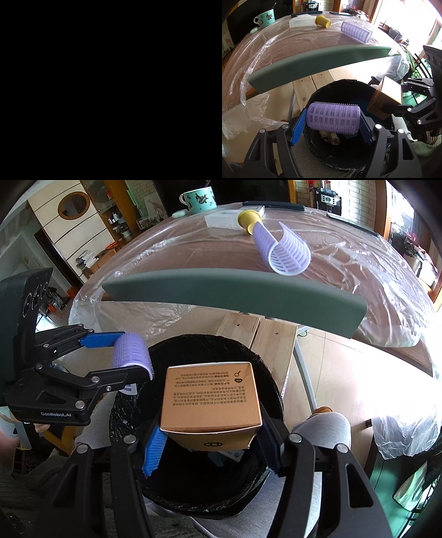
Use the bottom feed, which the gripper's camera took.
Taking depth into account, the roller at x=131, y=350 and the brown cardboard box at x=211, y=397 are 4.0 inches apart.
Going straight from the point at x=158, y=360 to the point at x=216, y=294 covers 6.5 inches.
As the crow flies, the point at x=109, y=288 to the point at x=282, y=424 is 9.6 inches.
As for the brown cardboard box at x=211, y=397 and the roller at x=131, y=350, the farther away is the roller.
